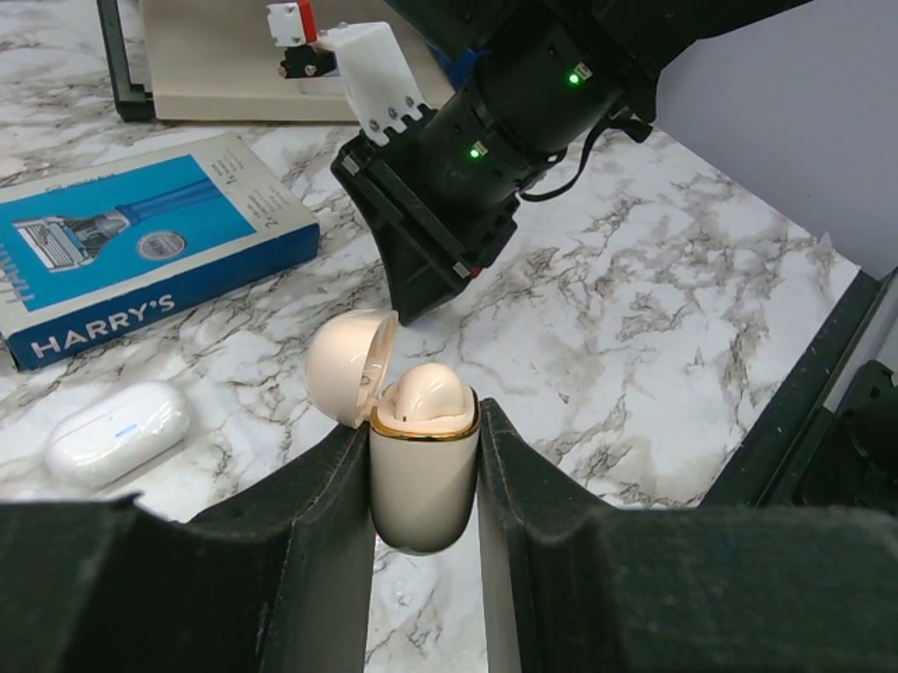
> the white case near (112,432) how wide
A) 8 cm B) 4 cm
B
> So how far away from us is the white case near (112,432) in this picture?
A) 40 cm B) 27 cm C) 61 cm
B
